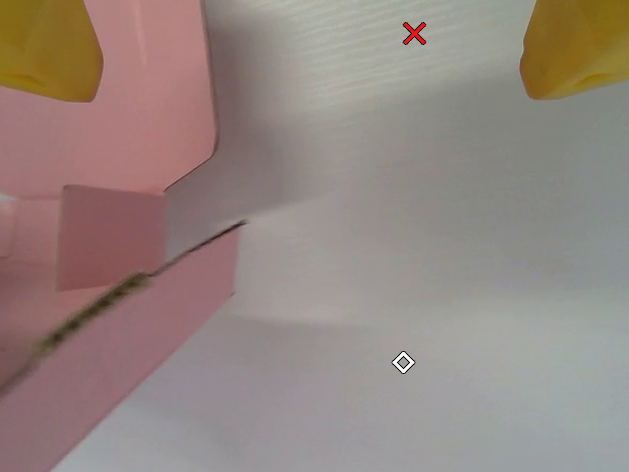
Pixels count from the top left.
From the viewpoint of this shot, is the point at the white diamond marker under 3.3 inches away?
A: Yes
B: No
B
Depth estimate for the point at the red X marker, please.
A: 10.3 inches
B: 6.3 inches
B
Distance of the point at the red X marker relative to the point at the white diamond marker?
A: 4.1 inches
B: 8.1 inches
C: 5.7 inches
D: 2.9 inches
C
